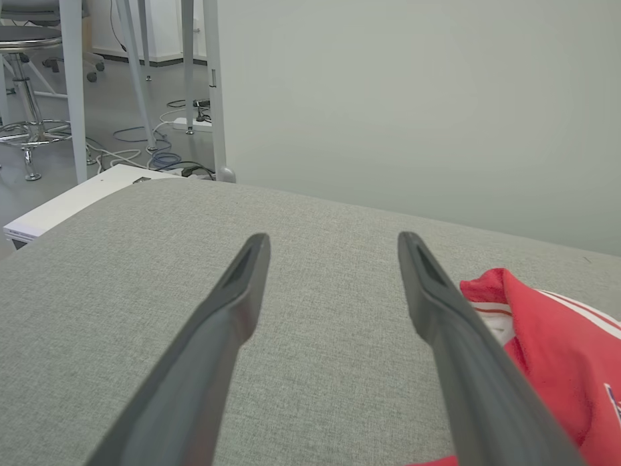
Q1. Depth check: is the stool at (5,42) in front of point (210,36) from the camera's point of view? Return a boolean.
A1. False

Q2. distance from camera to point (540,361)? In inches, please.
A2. About 8.4 inches.

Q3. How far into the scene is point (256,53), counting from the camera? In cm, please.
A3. About 59.5 centimeters.

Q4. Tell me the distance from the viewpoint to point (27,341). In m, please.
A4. About 0.240 meters.

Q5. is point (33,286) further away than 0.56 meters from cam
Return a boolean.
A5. False

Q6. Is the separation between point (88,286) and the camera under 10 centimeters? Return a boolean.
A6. False

